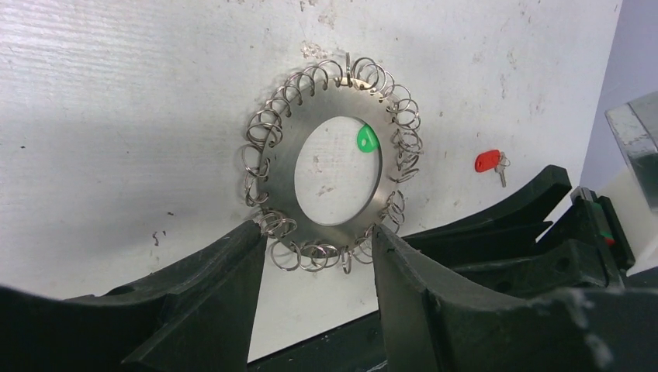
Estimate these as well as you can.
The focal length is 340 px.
<question>From the fingertips, how far forward (along the gripper axis) is the red plastic key tag at pixel (487, 159)?
(A) 11.6 inches
(B) 7.9 inches</question>
<answer>B</answer>
<question>Would the gripper have to move left or right to meet the red plastic key tag at pixel (487, 159)?
(A) right
(B) left</question>
<answer>A</answer>
<question>What depth would a depth sensor at the camera report for the green tag at pixel (366, 137)?
(A) 2.9 inches
(B) 10.6 inches
(C) 5.5 inches
(D) 1.5 inches</question>
<answer>B</answer>
<question>Is the green tag at pixel (366, 137) leftward or rightward of the gripper?
(A) left
(B) right</question>
<answer>B</answer>
